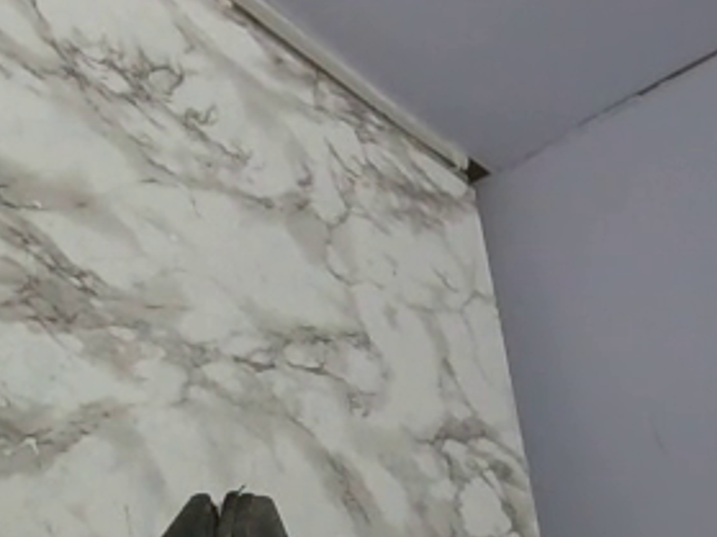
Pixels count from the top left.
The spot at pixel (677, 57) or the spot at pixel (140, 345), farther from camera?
spot at pixel (677, 57)
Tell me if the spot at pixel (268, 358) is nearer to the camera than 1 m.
Yes.
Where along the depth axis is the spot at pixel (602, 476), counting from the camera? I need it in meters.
0.704
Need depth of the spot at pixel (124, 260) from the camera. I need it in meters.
0.447
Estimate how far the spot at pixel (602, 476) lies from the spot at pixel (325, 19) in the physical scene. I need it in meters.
0.364
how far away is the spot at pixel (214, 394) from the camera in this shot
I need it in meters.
0.458
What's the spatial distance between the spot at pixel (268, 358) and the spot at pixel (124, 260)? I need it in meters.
0.094
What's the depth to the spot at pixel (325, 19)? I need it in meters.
0.693
